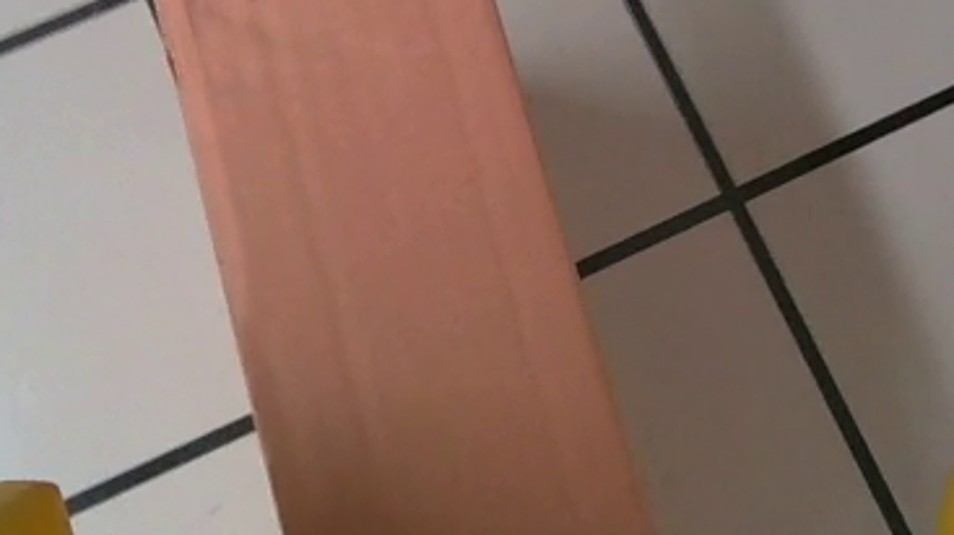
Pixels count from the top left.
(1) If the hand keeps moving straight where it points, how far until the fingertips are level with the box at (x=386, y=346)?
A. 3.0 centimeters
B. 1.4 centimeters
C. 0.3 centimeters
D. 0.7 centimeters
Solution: A
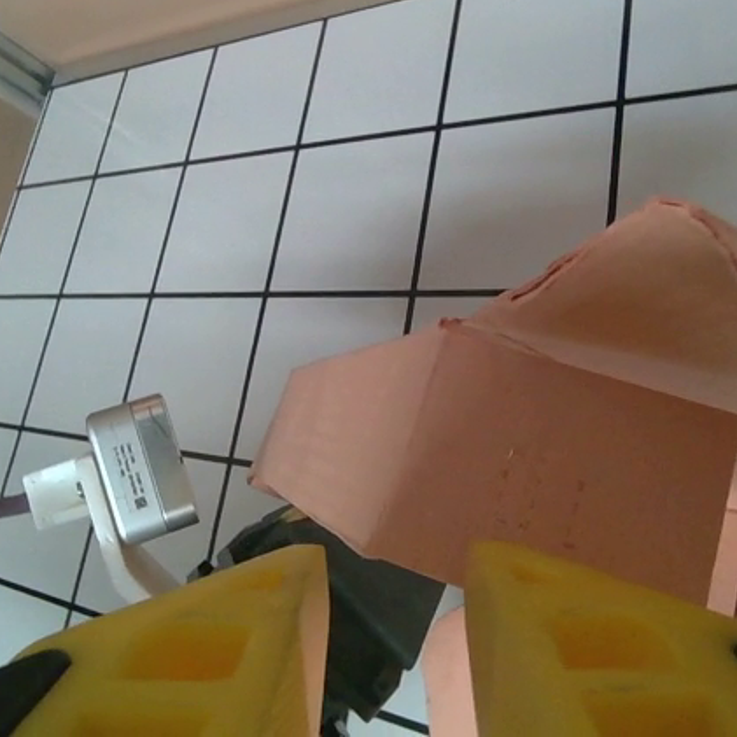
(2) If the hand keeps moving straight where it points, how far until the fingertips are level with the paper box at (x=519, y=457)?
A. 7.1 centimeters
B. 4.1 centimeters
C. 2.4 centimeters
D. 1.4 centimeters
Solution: C
